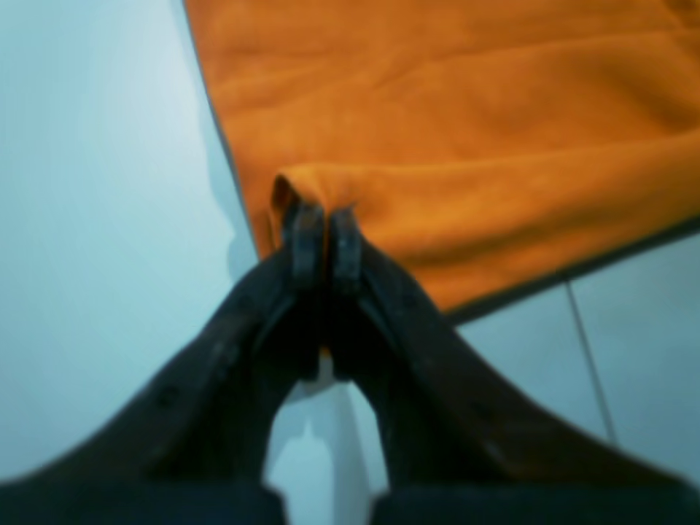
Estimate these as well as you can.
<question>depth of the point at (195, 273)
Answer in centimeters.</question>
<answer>14.2 centimeters</answer>
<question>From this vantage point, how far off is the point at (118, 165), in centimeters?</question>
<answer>13.8 centimeters</answer>
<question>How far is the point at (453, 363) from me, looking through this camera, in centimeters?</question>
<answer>6.7 centimeters</answer>
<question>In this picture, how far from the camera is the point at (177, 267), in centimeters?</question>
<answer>14.1 centimeters</answer>
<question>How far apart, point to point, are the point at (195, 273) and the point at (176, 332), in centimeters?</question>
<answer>2.2 centimeters</answer>
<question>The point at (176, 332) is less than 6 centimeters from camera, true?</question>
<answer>No</answer>
